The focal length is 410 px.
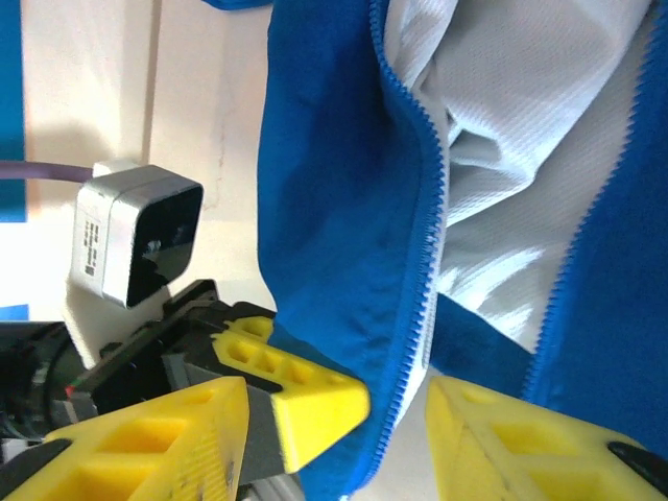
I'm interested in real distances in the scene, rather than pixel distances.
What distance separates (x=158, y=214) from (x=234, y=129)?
0.840 feet

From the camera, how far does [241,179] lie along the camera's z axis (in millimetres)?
370

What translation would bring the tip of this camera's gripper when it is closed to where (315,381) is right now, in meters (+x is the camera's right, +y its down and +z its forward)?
(-0.007, 0.016, 0.060)

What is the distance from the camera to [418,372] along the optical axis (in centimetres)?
15.0

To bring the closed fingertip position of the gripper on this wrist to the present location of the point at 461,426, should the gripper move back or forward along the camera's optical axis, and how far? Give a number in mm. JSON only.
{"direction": "back", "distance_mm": 23}

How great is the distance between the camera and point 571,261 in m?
0.16

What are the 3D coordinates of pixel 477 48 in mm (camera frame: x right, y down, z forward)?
(62, -86, 173)

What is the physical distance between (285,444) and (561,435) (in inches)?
4.04

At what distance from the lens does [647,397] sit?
0.466ft

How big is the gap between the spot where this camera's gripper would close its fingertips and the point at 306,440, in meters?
0.06

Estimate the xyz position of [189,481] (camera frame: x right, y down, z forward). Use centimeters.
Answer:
(-2.1, 3.5, 6.1)

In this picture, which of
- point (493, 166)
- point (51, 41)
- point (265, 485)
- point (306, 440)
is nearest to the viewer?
point (306, 440)

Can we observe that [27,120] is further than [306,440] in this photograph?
Yes

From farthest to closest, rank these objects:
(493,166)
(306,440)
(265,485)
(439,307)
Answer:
(265,485) > (439,307) > (493,166) > (306,440)

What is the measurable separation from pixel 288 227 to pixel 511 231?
3.92 inches

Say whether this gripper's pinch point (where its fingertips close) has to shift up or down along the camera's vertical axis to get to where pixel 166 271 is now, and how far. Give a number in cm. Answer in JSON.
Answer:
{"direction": "up", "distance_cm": 2.5}

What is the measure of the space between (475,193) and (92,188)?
0.15 meters

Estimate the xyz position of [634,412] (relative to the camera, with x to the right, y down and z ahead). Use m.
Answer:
(0.108, 0.058, 0.145)

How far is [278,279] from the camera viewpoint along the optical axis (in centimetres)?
17.2

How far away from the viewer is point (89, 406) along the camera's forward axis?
132 millimetres

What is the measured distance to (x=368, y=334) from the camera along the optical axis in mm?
147

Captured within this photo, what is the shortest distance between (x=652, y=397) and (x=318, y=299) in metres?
0.12

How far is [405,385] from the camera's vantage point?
0.479 feet

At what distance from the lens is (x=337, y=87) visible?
0.17 metres

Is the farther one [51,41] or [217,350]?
[51,41]

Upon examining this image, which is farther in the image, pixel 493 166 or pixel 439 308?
pixel 439 308

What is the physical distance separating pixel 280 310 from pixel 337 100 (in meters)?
0.09
